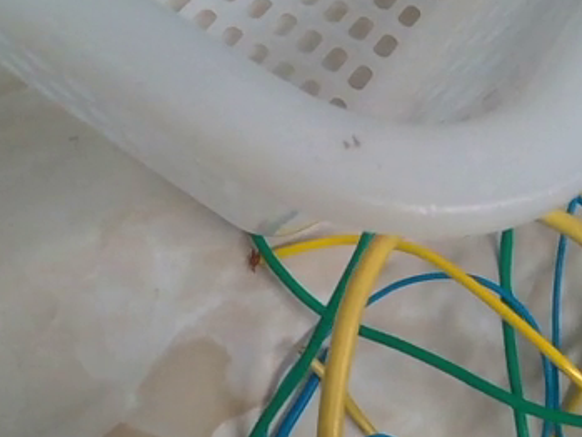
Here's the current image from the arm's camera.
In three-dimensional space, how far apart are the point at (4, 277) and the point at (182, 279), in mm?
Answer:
~45 millimetres
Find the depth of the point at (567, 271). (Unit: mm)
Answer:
~202 millimetres
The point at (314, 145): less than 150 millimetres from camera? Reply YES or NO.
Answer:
YES
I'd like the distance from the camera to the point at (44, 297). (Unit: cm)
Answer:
~17.0 centimetres
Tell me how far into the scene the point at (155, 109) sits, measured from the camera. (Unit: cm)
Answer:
~7.5 centimetres
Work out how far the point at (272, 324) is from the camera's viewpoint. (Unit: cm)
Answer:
~17.8 centimetres
